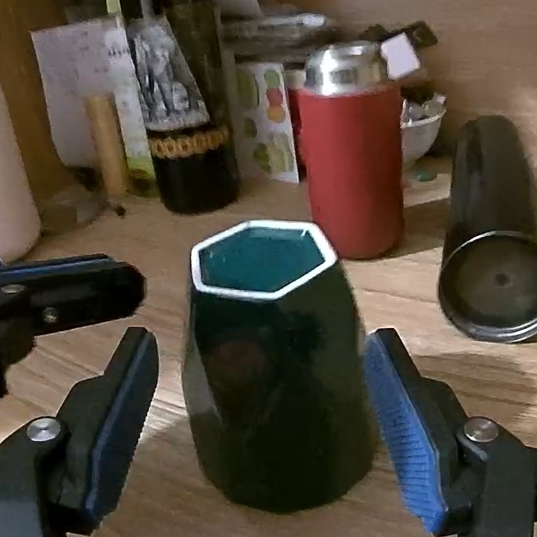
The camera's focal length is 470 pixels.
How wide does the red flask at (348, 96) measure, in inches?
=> 2.3 in
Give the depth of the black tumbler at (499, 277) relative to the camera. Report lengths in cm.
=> 19.6 cm
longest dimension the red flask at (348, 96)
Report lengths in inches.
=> 5.2 in
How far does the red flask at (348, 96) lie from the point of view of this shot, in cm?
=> 24.2 cm
